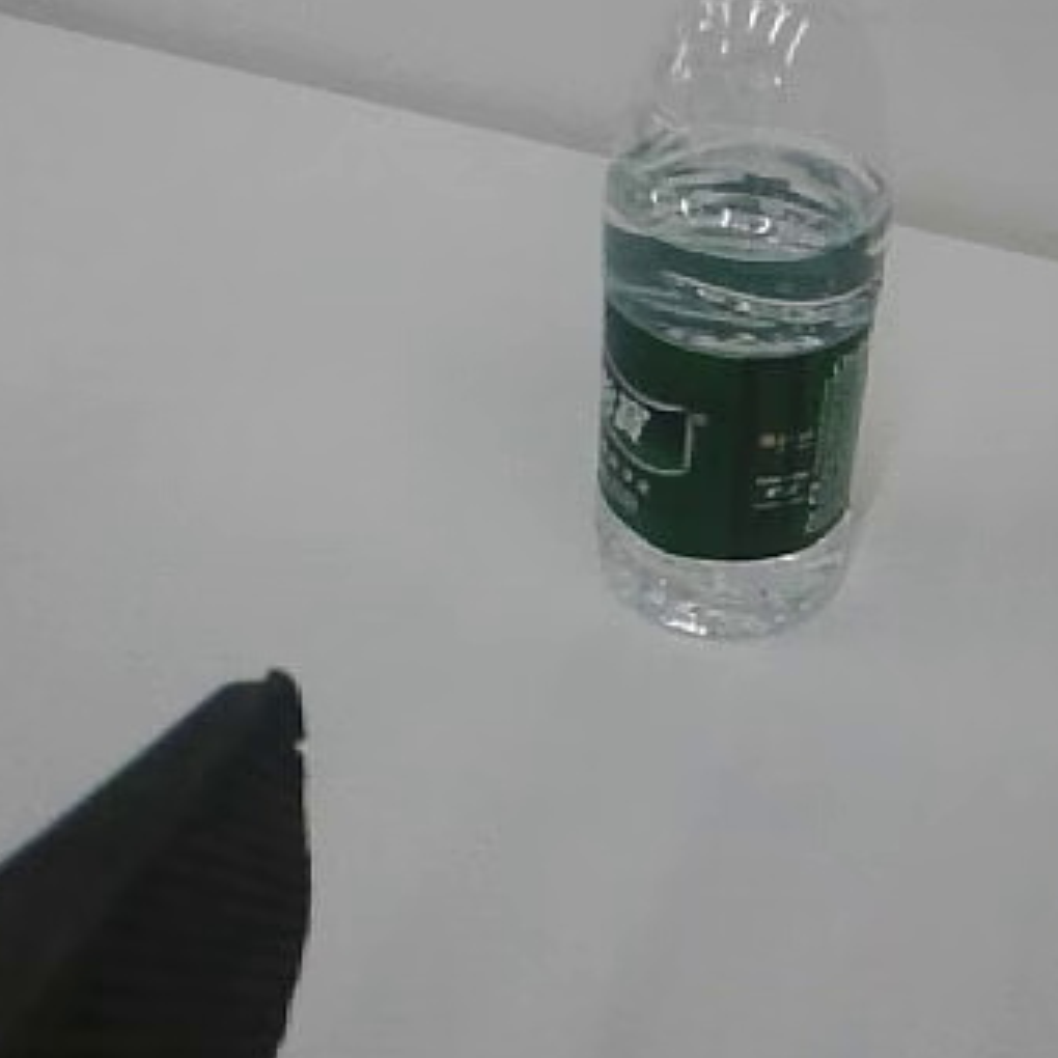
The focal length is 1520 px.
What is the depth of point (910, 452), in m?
0.420
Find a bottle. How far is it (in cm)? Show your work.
Location: (739, 244)
Endpoints: (601, 226), (887, 232)
Size in pixels = sqrt((887 - 601)**2 + (232 - 226)**2) = 286 px
True size ~ 5.9 cm
Distance from the camera = focal length * true size / size in pixels = 1520 * 5.9 / 286 = 31.4 cm
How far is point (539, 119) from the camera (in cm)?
58.6
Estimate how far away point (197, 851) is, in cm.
9.5
